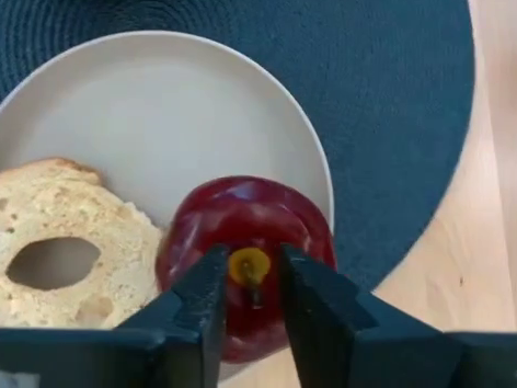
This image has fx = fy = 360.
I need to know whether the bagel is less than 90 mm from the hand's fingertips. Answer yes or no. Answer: no
